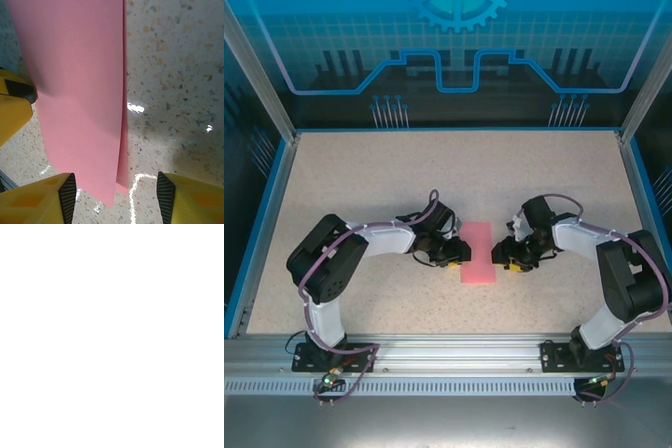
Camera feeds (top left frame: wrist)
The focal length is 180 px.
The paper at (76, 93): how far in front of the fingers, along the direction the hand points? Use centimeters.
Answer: 4.7
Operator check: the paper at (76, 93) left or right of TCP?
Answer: left
